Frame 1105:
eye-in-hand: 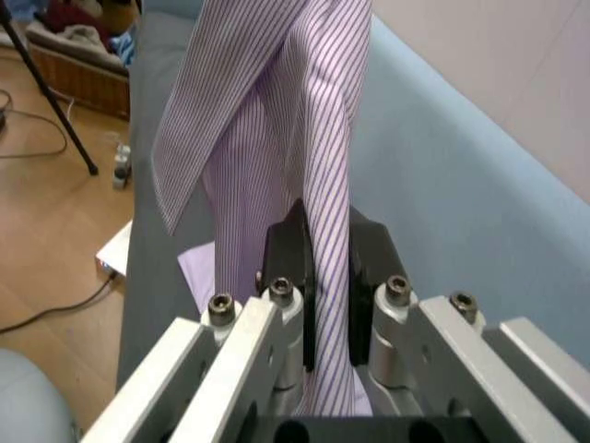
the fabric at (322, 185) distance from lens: 12 cm
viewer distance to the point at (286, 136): 16 cm
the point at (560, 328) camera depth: 51 cm
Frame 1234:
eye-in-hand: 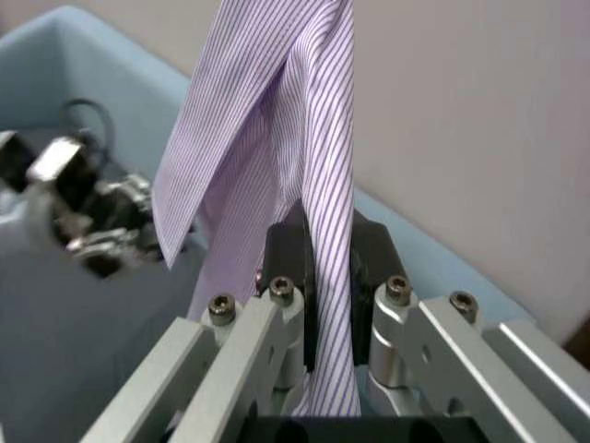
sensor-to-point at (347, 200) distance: 12 cm
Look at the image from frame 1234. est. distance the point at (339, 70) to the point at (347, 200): 5 cm
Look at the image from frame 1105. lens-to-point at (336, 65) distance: 13 cm
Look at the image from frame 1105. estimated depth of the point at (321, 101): 13 cm
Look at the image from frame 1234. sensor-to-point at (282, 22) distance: 15 cm
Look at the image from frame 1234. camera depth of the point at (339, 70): 13 cm
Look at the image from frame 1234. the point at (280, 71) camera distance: 16 cm
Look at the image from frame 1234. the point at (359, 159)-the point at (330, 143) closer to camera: the point at (330, 143)
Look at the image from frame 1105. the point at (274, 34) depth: 14 cm
